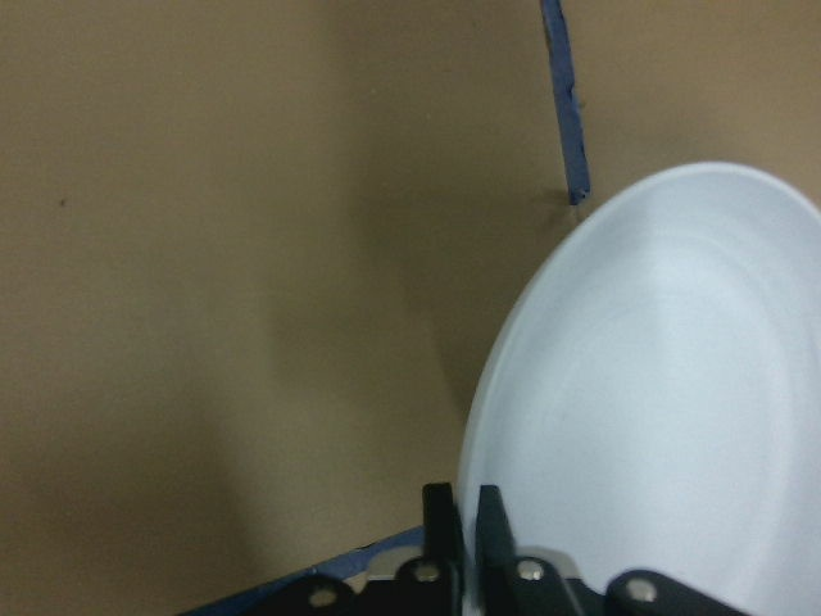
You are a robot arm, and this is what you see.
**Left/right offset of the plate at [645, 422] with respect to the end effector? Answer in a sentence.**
My estimate is 0.061m to the right.

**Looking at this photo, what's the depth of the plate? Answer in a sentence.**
Its depth is about 0.189m.

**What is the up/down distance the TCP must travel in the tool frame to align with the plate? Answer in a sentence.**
I'd say 0.018m up.

